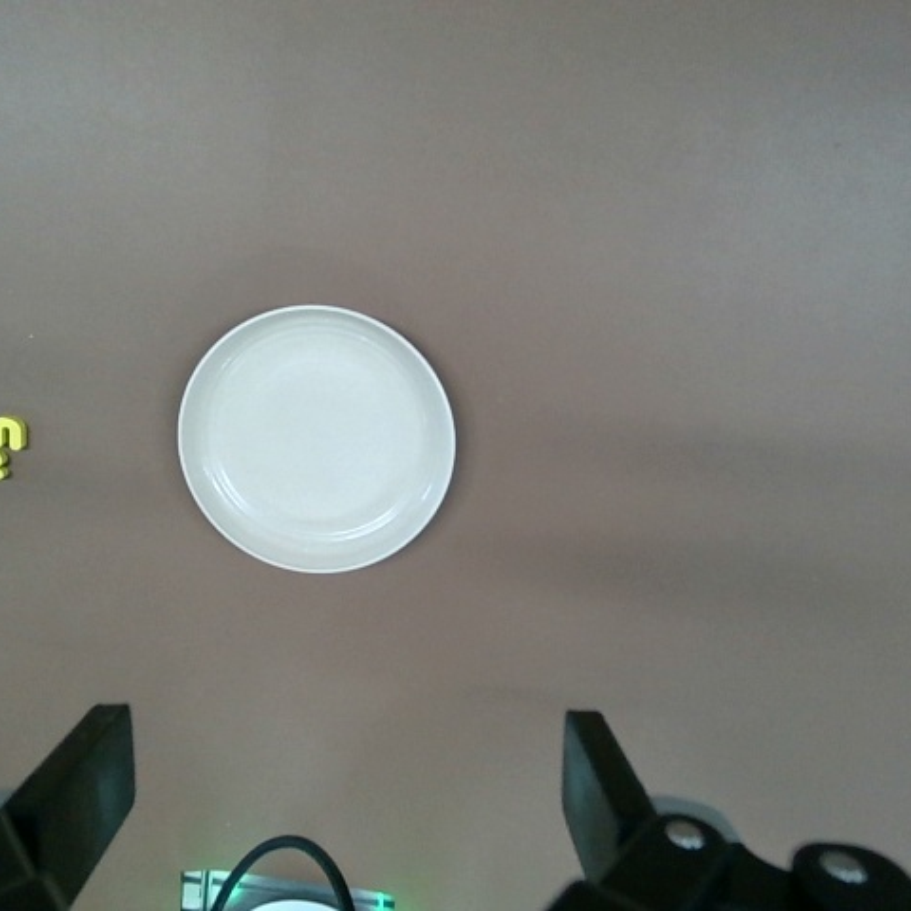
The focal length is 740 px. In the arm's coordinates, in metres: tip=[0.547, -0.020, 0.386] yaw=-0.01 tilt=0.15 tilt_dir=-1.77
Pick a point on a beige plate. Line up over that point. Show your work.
Beige plate: at (317, 437)
Where the gripper would land: (397, 403)
Offset right in the picture ≈ -0.059 m
Offset up in the picture ≈ -0.027 m
Picture right, in the arm's axes = (cos(yaw), sin(yaw)) = (cos(-0.01), sin(-0.01)) = (1.000, -0.010)
Picture up, in the arm's axes = (-sin(yaw), cos(yaw)) = (0.010, 1.000)
Move = offset right × picture right + offset up × picture up = -0.059 × (1.000, -0.010) + (-0.027) × (0.010, 1.000) = (-0.059, -0.026) m
Goal = tip + move = (0.547, -0.020) + (-0.059, -0.026) = (0.488, -0.046) m
Length of the move = √((-0.059)² + (-0.026)²) = 0.064 m
Lined up before moving (within 0.02 m)? 0.064 ≥ 0.02, so no
